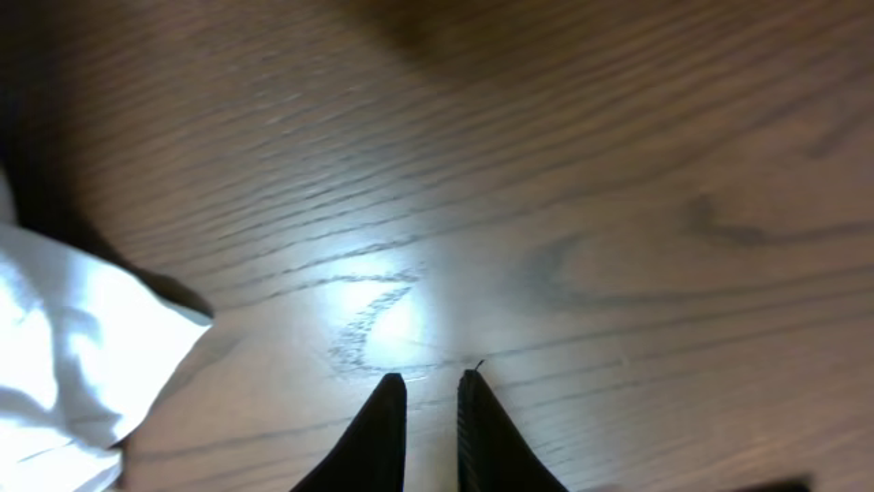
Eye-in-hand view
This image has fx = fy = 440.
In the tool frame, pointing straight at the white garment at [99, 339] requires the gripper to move down.
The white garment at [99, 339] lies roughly 184 mm from the fingertips.
